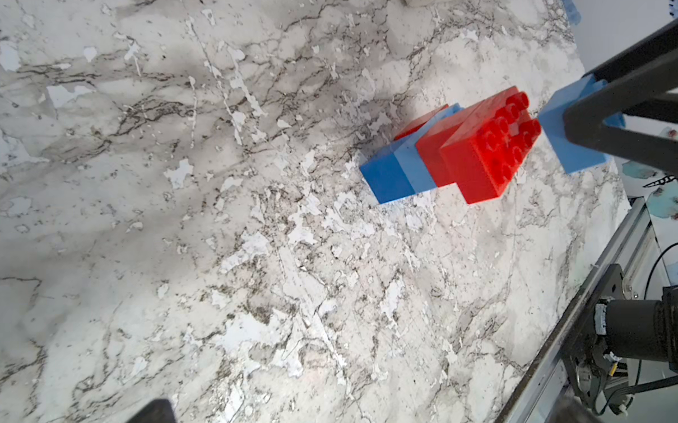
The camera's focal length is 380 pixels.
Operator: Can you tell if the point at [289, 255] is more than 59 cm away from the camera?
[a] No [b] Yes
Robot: [a] No
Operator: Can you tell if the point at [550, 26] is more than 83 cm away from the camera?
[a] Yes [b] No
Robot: [b] No
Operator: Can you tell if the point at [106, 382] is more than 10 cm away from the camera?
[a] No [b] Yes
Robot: [b] Yes
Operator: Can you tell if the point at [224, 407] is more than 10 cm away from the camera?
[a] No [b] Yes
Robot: [b] Yes
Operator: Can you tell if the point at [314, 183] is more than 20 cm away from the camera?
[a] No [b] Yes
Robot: [b] Yes
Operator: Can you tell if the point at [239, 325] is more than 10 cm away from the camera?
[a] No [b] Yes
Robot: [b] Yes
